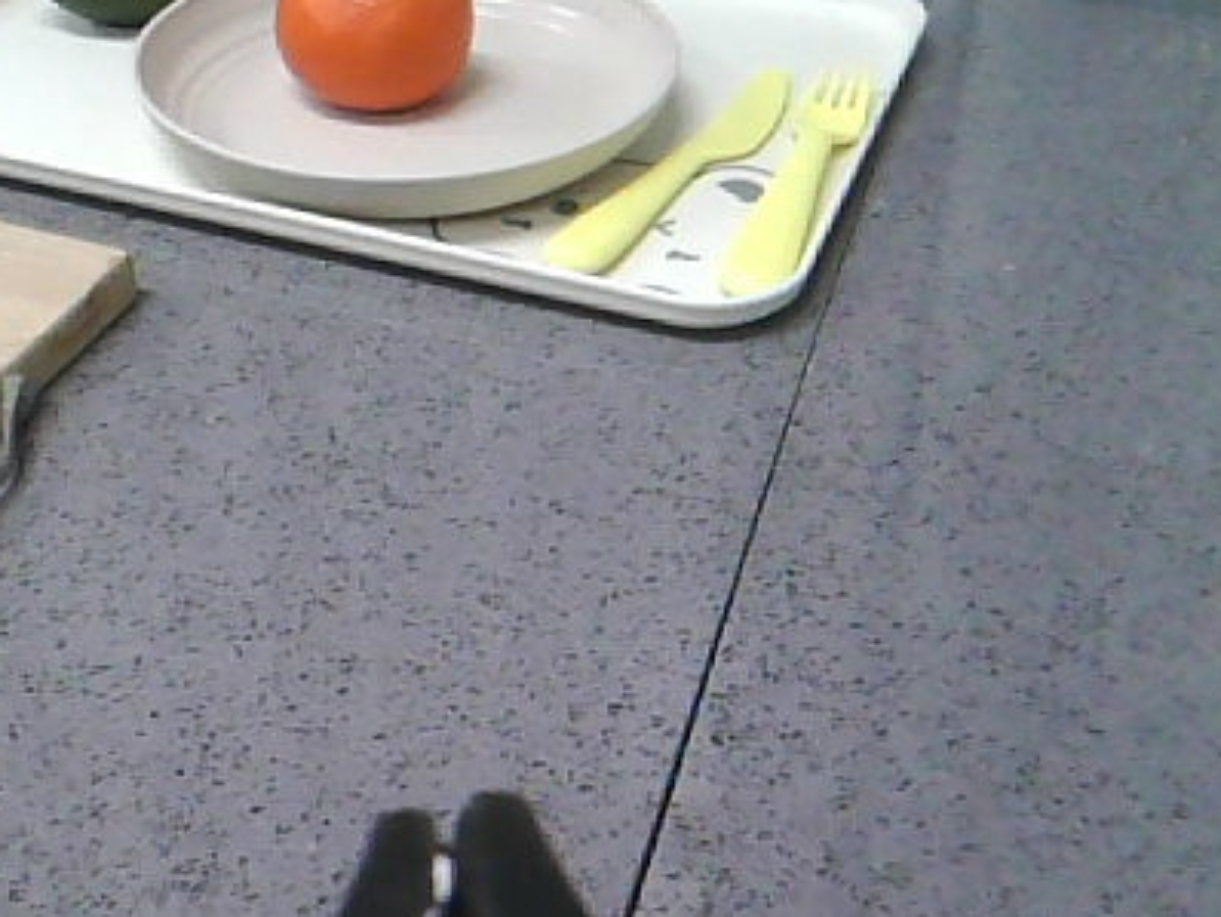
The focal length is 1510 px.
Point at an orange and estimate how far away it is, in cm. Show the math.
Position in the image: (372, 19)
Edge pixels: (277, 18), (473, 18)
Span in the image = 473 − 277 = 196 px
Physical span ≈ 7.0 cm
Distance from the camera = focal length × physical span / span in the image = 1510 × 7.0 / 196 = 53.9 cm
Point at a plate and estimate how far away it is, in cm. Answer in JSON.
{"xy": [569, 72], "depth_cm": 58.5}
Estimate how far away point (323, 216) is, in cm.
50.8
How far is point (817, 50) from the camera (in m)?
0.604
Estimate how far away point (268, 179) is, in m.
0.492
